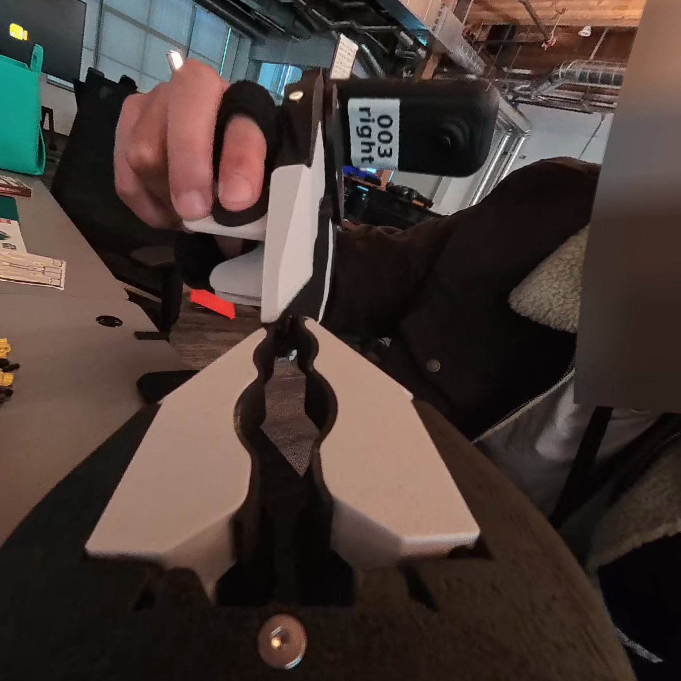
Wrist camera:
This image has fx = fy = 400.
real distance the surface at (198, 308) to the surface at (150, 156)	237.1 cm.
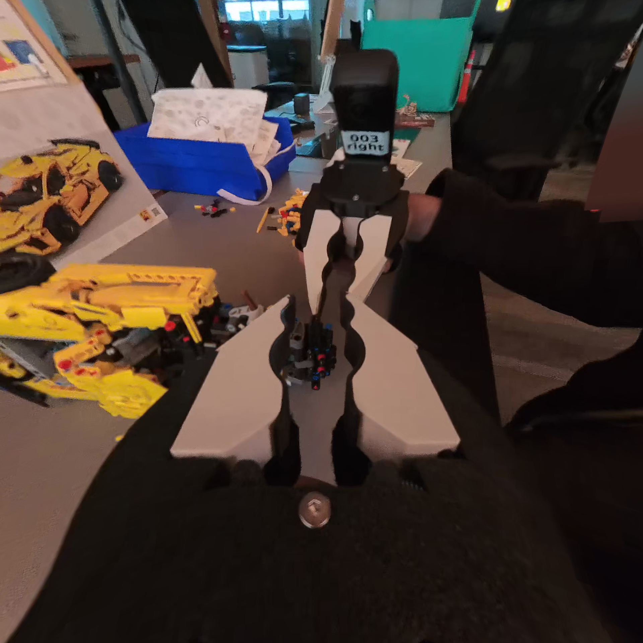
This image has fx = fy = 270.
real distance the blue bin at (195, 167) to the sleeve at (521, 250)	55.4 cm.
